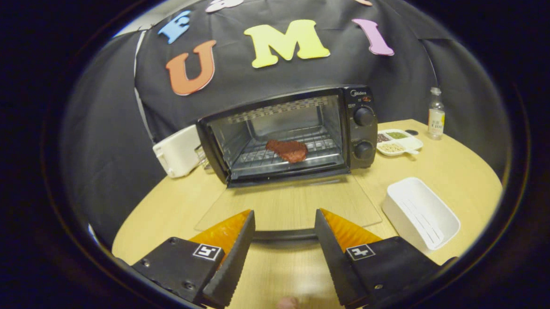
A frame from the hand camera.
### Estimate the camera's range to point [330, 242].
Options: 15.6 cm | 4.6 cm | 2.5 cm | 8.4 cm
8.4 cm

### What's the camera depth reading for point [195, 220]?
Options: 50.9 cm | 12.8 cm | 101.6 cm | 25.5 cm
25.5 cm

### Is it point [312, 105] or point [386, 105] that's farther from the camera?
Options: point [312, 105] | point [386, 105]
point [386, 105]

